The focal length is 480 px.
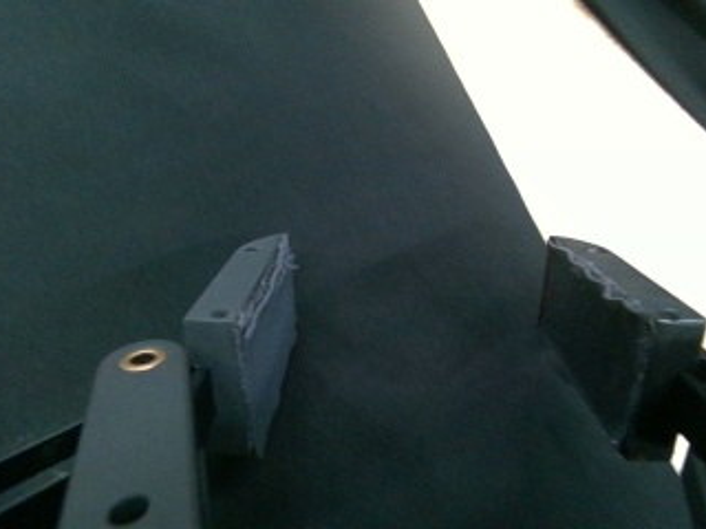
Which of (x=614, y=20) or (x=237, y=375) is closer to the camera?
(x=237, y=375)

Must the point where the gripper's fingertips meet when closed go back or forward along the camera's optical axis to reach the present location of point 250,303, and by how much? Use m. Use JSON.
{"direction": "back", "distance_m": 0.031}

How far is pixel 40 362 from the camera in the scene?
0.118 meters

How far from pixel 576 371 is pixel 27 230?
0.460ft

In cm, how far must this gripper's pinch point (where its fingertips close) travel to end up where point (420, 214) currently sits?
4.2

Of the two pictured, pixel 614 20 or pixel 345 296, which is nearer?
pixel 345 296

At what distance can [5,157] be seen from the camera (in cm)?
13.7

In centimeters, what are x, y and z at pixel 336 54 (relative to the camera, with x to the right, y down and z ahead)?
(-0.5, -7.0, 16.0)

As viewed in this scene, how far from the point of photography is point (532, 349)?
0.417 ft

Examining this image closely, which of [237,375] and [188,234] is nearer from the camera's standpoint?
[237,375]

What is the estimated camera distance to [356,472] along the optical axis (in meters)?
0.122

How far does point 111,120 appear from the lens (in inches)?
5.84

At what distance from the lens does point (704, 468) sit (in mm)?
62

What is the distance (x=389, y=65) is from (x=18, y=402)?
14.1 cm

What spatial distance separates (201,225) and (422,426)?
85mm

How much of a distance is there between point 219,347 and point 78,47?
131mm

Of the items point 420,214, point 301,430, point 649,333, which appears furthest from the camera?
point 420,214

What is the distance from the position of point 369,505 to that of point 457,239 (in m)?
0.079

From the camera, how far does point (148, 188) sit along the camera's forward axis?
0.145 meters

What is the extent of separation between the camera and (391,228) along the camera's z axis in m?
0.146

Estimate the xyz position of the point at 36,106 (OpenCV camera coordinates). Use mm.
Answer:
(-93, -46, 144)

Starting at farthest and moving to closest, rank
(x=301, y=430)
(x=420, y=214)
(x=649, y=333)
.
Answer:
1. (x=420, y=214)
2. (x=301, y=430)
3. (x=649, y=333)

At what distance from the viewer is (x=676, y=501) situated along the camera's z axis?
11.4 cm

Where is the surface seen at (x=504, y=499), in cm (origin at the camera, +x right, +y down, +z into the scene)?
(4.0, 6.2, 12.4)

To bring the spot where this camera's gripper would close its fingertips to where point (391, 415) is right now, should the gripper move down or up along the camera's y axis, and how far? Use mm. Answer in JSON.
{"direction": "down", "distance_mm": 38}

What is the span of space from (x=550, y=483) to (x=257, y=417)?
0.090 meters

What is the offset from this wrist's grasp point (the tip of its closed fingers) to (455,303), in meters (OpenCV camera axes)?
(0.016, 0.009, 0.029)
